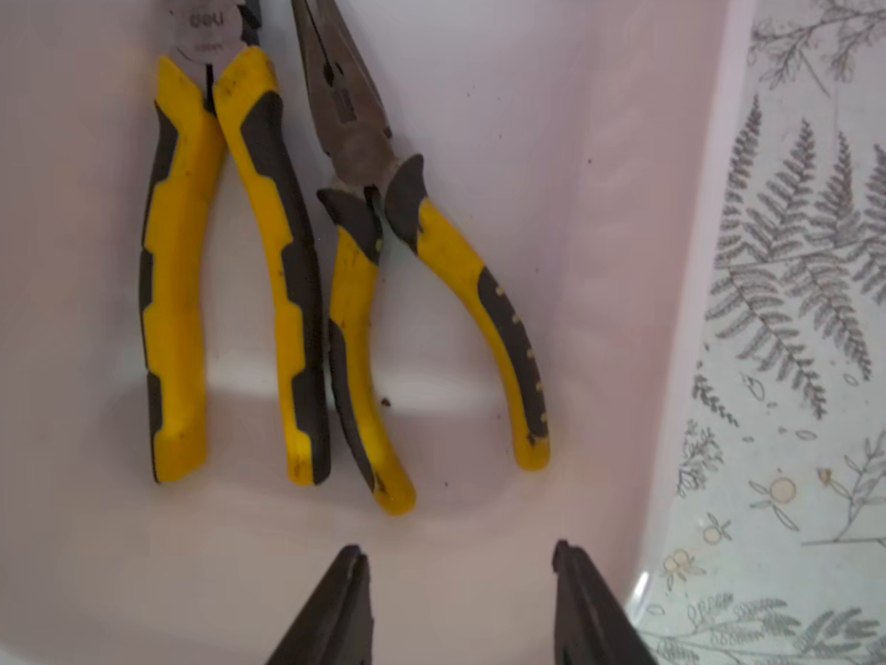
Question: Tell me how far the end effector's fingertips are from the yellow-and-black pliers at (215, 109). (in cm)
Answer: 13.6 centimeters.

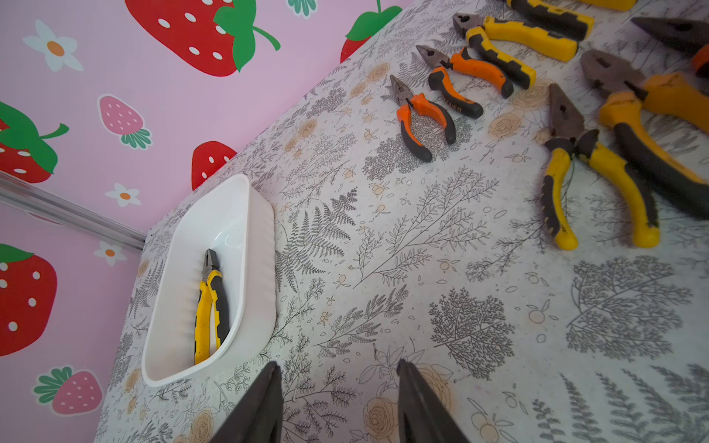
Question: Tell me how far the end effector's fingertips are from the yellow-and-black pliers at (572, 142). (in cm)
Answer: 24.2 centimeters.

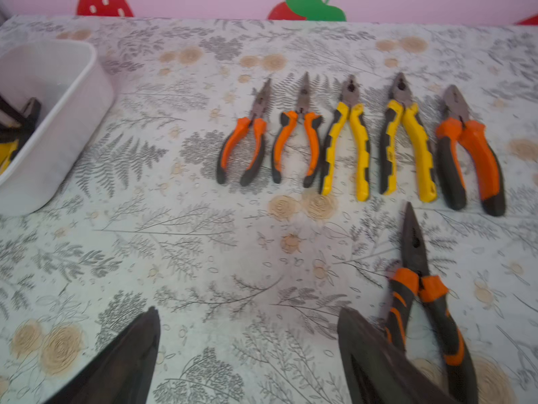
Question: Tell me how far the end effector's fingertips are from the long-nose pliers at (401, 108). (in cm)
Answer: 30.5 centimeters.

